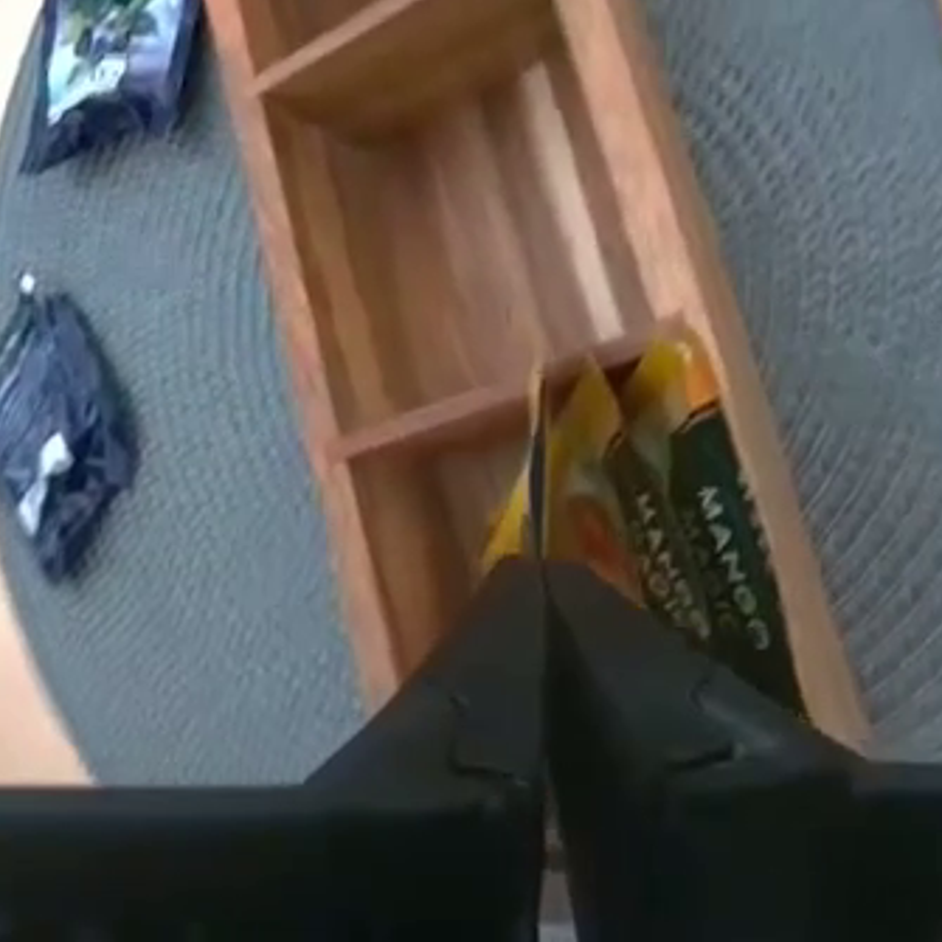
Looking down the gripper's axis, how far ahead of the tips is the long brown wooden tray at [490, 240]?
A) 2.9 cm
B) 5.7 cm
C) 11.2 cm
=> C
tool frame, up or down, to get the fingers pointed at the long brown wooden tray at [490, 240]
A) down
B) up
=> B
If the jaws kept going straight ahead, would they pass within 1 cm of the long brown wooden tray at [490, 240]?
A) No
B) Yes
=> A
